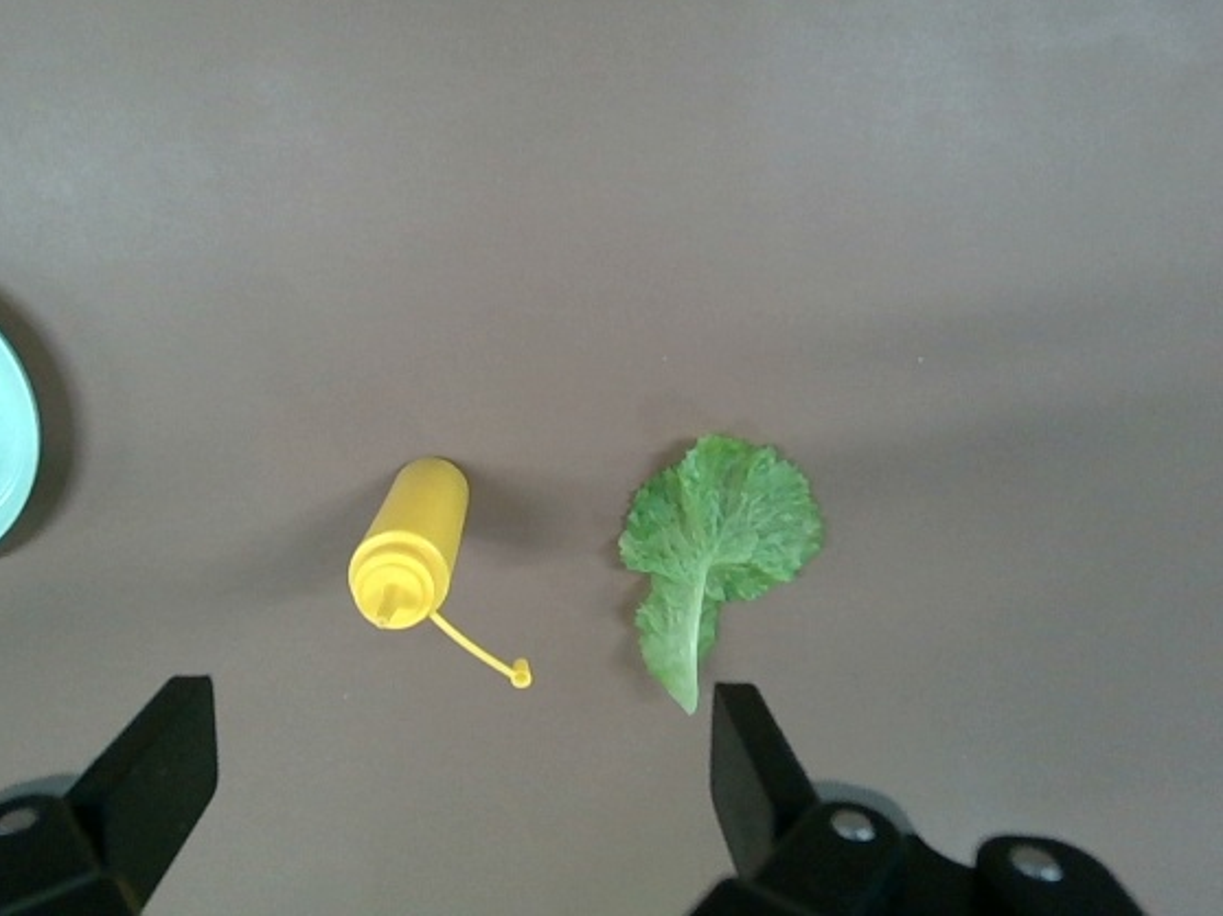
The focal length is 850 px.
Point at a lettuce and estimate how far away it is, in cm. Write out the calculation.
Position in the image: (715, 555)
Opposite edges: (637, 637), (779, 456)
Apparent size = √((779 − 637)² + (637 − 456)²) = 230 px
Physical size ≈ 14.4 cm
Depth = focal length × physical size ÷ apparent size = 850 × 14.4 ÷ 230 = 53.2 cm
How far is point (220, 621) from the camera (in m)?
0.551
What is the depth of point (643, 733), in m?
0.567
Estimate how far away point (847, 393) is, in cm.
51.7
